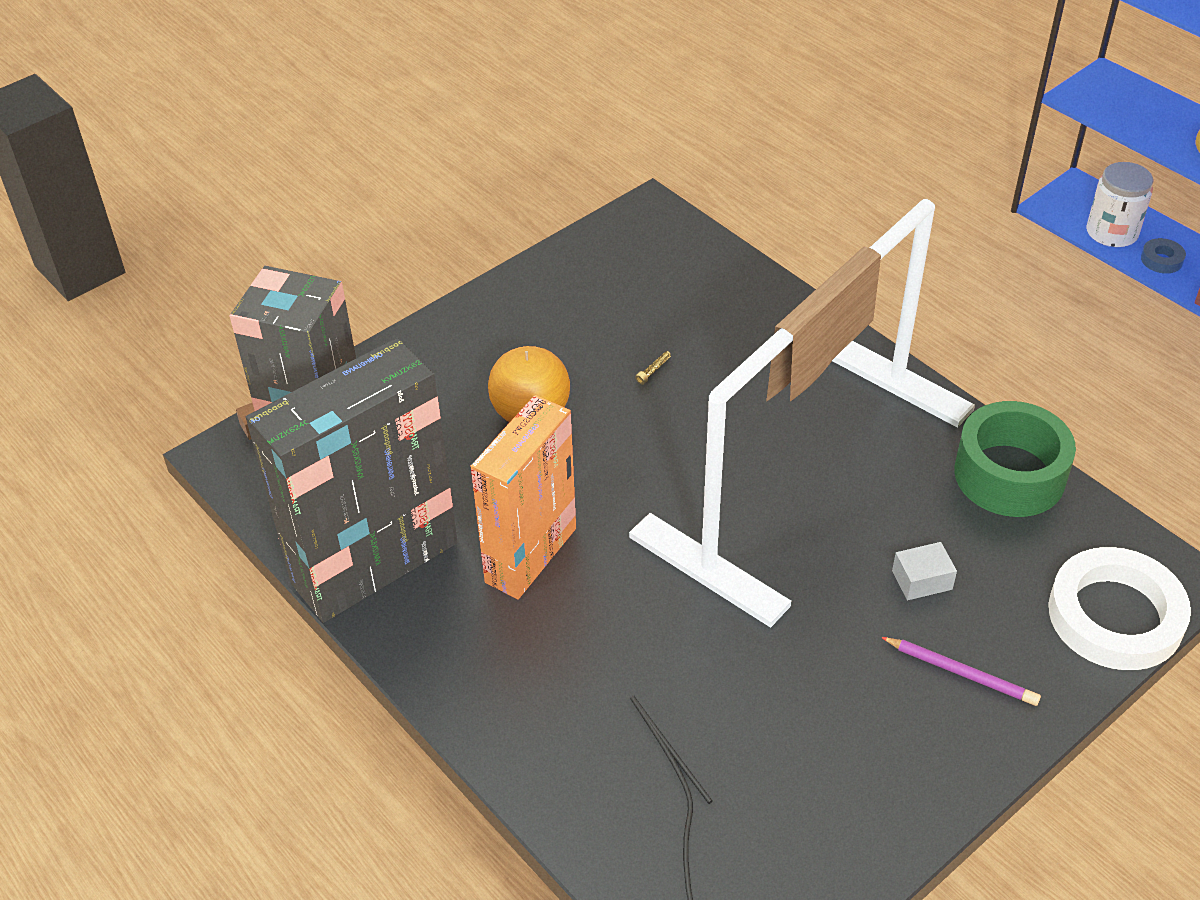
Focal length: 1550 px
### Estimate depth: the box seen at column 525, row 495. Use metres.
Around 1.31 m.

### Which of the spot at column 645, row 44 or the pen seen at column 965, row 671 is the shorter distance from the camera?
The pen seen at column 965, row 671.

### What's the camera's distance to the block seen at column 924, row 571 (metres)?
Around 1.36 m.

